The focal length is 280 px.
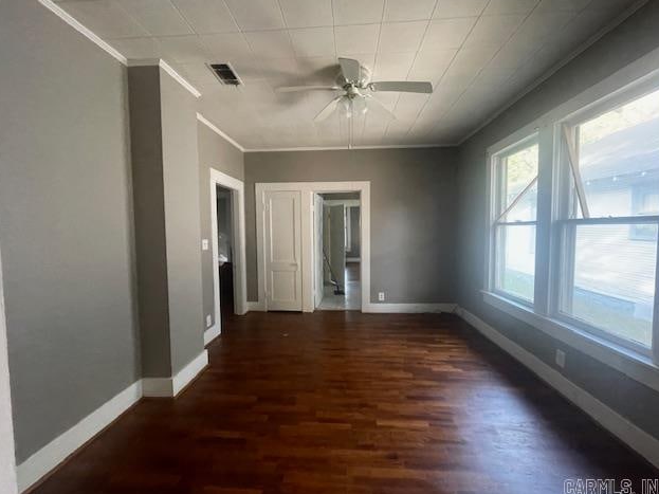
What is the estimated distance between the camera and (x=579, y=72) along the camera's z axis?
199cm

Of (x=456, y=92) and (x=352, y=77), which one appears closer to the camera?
(x=352, y=77)

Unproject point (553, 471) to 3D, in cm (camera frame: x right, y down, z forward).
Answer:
(122, 122, 150)

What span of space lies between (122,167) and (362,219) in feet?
10.0

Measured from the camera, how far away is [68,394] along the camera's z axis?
5.37ft

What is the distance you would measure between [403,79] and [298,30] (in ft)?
3.41

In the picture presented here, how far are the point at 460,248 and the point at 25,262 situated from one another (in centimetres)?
443

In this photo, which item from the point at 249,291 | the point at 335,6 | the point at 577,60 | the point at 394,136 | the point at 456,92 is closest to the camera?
the point at 335,6

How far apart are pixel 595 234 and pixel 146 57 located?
351 cm

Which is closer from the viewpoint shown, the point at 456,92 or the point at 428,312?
the point at 456,92

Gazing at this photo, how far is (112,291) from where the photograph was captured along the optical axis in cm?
193

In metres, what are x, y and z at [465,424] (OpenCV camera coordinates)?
(0.91, 1.18, 1.85)

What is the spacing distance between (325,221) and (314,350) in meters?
3.39

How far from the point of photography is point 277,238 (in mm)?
4414

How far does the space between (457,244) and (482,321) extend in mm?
1220

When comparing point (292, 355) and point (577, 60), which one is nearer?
point (577, 60)

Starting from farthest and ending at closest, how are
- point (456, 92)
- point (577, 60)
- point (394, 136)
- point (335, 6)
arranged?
point (394, 136)
point (456, 92)
point (577, 60)
point (335, 6)

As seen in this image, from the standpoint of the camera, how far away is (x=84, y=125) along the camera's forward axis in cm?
173

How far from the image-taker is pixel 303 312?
174 inches

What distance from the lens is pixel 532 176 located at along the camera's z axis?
268 cm

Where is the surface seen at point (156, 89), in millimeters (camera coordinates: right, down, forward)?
(-1294, -1176, 2067)

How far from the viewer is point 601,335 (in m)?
1.93

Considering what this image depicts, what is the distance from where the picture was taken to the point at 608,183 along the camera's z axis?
74.6 inches
